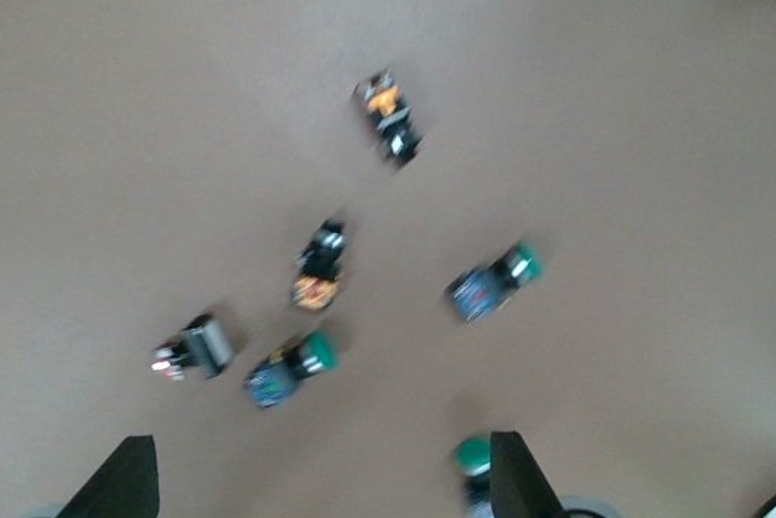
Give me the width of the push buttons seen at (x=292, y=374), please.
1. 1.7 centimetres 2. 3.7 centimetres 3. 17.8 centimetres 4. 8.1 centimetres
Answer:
2
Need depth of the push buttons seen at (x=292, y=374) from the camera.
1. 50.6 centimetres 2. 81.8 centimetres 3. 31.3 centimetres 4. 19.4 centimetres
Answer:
1
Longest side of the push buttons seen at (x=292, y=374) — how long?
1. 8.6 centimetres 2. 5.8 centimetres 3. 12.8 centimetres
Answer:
1
